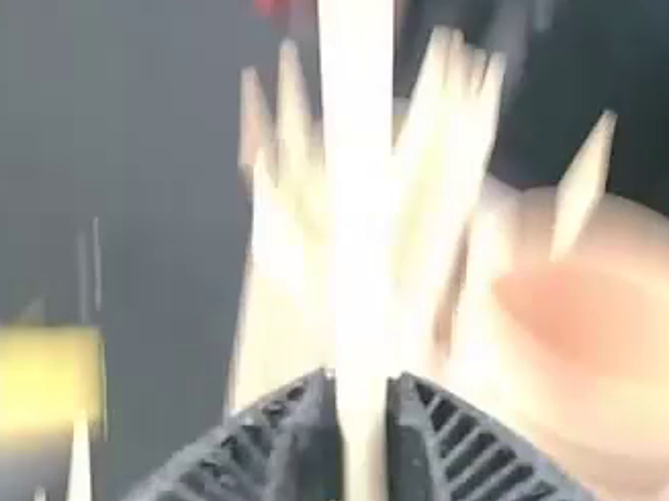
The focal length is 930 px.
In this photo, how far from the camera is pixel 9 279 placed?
0.42m

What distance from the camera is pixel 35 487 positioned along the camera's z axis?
0.36 m

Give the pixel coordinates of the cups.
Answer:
(618, 330)

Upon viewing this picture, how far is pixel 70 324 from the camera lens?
411 millimetres

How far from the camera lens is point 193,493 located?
10.0 centimetres

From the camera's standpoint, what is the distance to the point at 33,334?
40.3 centimetres

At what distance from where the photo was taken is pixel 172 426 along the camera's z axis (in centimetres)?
38.4

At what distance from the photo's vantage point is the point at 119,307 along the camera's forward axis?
0.42 m

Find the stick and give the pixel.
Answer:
(357, 62)

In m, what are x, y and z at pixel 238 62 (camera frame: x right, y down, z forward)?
(-0.058, -0.114, 0.569)

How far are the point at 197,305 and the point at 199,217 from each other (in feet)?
0.19

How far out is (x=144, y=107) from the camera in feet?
1.71

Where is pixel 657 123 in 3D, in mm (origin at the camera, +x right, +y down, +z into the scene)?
(256, -101, 715)

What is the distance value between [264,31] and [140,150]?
0.15m

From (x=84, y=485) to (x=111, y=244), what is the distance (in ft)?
0.41
